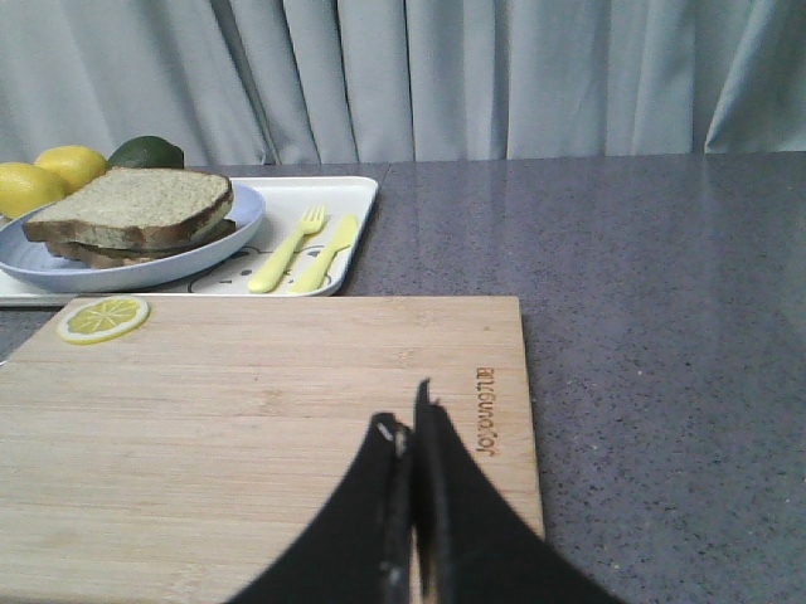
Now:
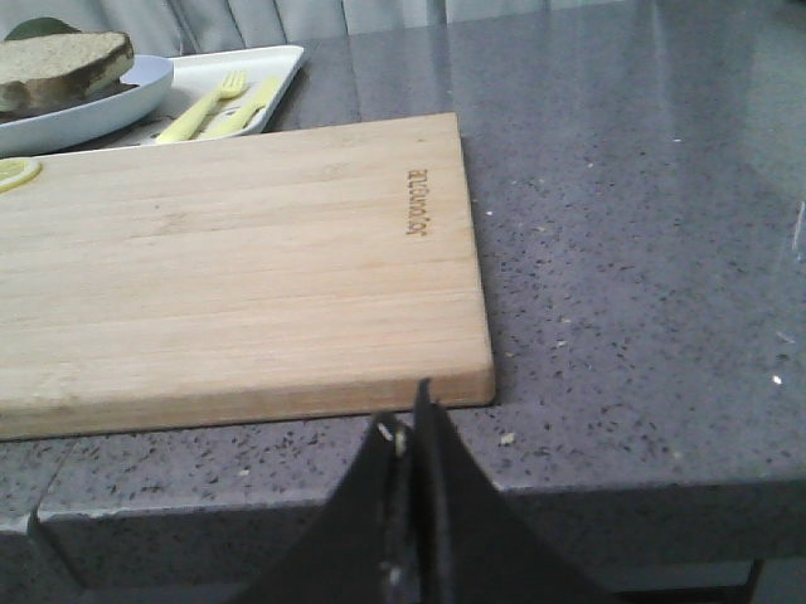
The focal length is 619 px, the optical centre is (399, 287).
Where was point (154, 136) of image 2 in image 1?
[244, 273]
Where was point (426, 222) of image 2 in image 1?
[494, 438]
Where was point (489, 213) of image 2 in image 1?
[547, 418]
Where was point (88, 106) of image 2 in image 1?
[193, 252]
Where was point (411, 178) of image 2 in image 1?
[479, 377]
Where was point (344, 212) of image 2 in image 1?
hidden
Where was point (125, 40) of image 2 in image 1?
[227, 186]
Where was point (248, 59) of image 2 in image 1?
[327, 186]
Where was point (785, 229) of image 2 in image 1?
out of view
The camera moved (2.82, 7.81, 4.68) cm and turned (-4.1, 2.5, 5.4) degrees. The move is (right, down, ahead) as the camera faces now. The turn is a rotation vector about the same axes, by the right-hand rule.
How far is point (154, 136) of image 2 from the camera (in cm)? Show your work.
In image 1: (244, 273)
Lens distortion: small
With the camera's turn undone = (244, 273) rotated by (4.1, -2.5, -5.4) degrees = (212, 244)
Disparity in y = 244 − 136 = 108 px
Pixels from centre = 244 − 287 = -43 px
Depth = (focal length × move down − pixels from centre × move ahead) ÷ disparity = (619 × 7.81 − (-43) × 4.68) ÷ 108 = (4834.39 − (-201.24)) ÷ 108 = 5035.63 ÷ 108 = 46.6 cm
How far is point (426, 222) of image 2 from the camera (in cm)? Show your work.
In image 1: (494, 438)
Lens distortion: small
With the camera's turn undone = (494, 438) rotated by (4.1, -2.5, -5.4) degrees = (477, 383)
Disparity in y = 383 − 222 = 161 px
Pixels from centre = 383 − 287 = 96 px
Depth = (focal length × move down − pixels from centre × move ahead) ÷ disparity = (619 × 7.81 − 96 × 4.68) ÷ 161 = (4834.39 − 449.28) ÷ 161 = 4385.11 ÷ 161 = 27.2 cm
